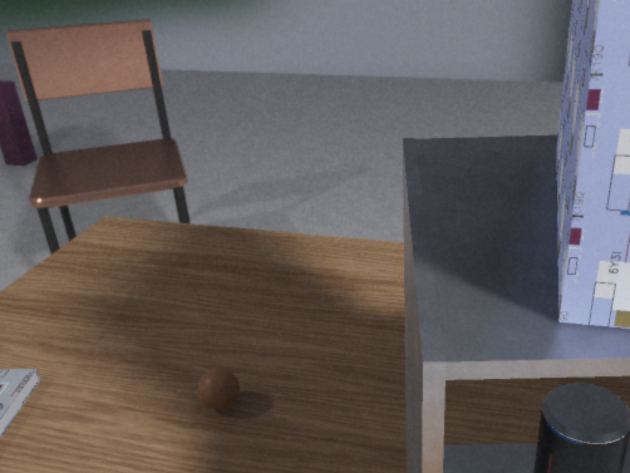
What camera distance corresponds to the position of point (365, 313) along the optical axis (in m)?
0.852

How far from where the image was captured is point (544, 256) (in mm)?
319

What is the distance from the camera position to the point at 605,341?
25.5cm

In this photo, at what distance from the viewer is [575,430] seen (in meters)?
0.457

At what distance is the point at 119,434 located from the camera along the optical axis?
69.0 centimetres

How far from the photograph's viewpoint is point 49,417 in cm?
72.5
